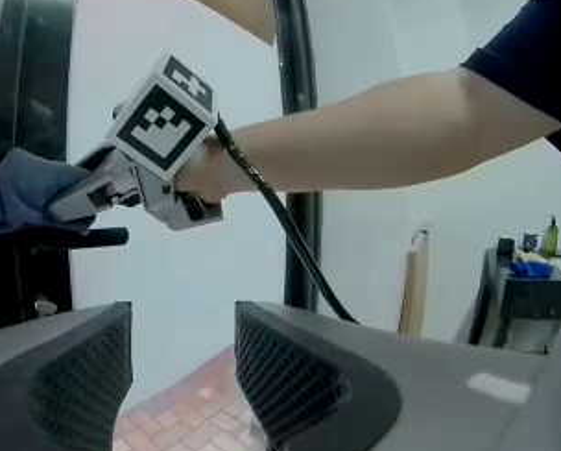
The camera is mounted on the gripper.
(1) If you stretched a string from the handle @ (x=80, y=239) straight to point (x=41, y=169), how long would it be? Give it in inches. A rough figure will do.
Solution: The direct distance between the handle @ (x=80, y=239) and point (x=41, y=169) works out to 4 in.
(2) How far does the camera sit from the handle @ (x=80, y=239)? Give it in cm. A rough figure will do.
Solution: The distance from the camera to the handle @ (x=80, y=239) is 27 cm.
